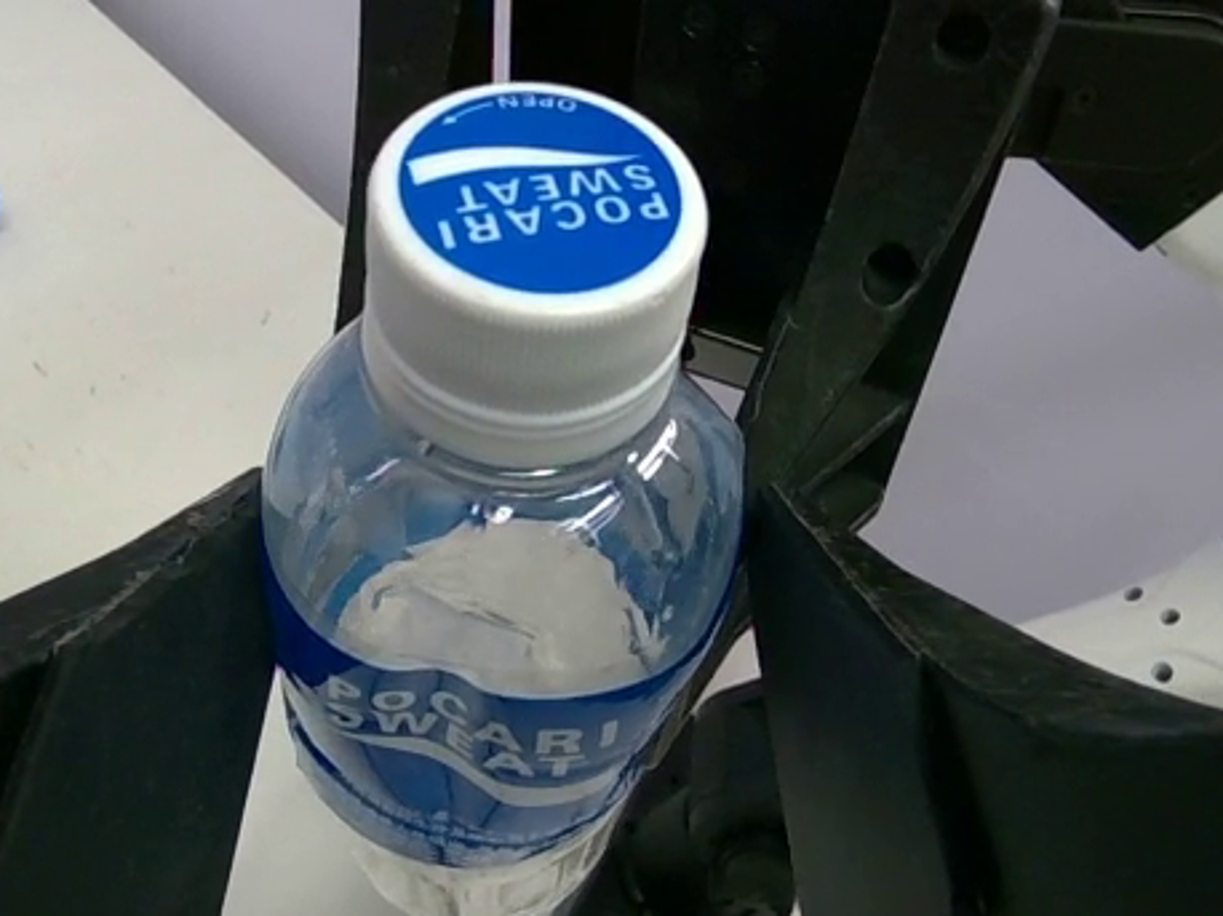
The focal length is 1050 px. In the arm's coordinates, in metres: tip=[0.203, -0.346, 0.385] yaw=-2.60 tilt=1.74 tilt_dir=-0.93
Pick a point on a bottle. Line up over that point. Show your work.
Bottle: pixel (500, 492)
Where the gripper would land: below the picture
Gap right in the picture ~ -0.016 m
Gap up in the picture ~ -0.028 m, after correcting for the viewing angle (in raw pixels, the point is above the landing spot)
Picture right, in the arm's axes = (cos(yaw), sin(yaw)) = (cos(-2.60), sin(-2.60)) = (-0.857, -0.516)
Picture up, in the arm's axes = (-sin(yaw), cos(yaw)) = (0.516, -0.857)
Move = gap right * picture right + gap up * picture up = -0.016 * (-0.857, -0.516) + (-0.028) * (0.516, -0.857) = (-0.001, 0.032) m
Goal = tip + move = (0.203, -0.346) + (-0.001, 0.032) = (0.202, -0.314) m
Length of the move = sqrt((-0.001)**2 + 0.032**2) = 0.032 m
Already lined up (within 0.02 m)? 0.032 >= 0.02, so no
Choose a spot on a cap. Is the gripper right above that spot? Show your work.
Cap: pixel (538, 217)
Where the gripper would land: below the picture
Gap right in the picture ~ -0.027 m
Gap up in the picture ~ -0.021 m, after correcting for the viewing angle (in raw pixels, the point is above the landing spot)
Picture right, in the arm's axes = (cos(yaw), sin(yaw)) = (cos(-2.60), sin(-2.60)) = (-0.857, -0.516)
Picture up, in the arm's axes = (-sin(yaw), cos(yaw)) = (0.516, -0.857)
Move = gap right * picture right + gap up * picture up = -0.027 * (-0.857, -0.516) + (-0.021) * (0.516, -0.857) = (0.012, 0.032) m
Goal = tip + move = (0.203, -0.346) + (0.012, 0.032) = (0.215, -0.314) m
Length of the move = sqrt(0.012**2 + 0.032**2) = 0.034 m
Lined up (within 0.02 m)? 0.034 >= 0.02, so no
